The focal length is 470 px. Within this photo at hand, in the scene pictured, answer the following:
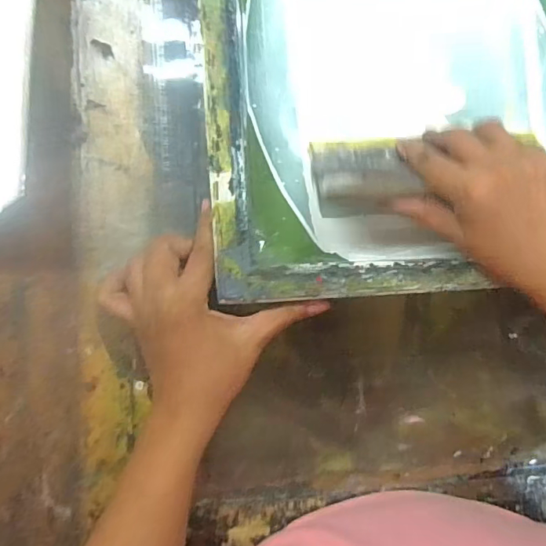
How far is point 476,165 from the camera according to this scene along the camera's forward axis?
0.30 meters

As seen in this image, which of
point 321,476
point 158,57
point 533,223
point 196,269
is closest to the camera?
point 533,223

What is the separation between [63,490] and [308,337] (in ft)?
0.89

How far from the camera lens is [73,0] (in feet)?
1.37

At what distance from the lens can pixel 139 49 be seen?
41.2cm

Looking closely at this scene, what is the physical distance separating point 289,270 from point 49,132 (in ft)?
0.76

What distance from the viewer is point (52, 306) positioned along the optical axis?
1.422 feet

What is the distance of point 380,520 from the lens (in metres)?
0.35

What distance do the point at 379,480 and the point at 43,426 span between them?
10.90 inches

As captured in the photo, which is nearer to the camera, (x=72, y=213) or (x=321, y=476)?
(x=72, y=213)

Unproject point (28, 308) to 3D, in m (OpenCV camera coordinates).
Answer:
(-0.189, 0.025, 0.436)

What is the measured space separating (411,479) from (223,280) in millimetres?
235

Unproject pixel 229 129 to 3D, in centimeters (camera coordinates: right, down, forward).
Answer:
(-2.9, -11.2, 36.7)

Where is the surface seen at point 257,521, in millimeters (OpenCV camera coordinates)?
(-6, 203, 420)

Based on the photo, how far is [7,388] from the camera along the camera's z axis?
438mm

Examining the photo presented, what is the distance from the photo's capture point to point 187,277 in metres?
0.37

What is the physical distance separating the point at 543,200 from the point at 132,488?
13.82 inches

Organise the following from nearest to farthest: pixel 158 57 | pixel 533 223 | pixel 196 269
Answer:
pixel 533 223 → pixel 196 269 → pixel 158 57

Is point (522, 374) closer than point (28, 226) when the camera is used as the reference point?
No

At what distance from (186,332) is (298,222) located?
0.12 m

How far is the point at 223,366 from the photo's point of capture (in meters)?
0.38

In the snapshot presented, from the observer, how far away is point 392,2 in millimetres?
393
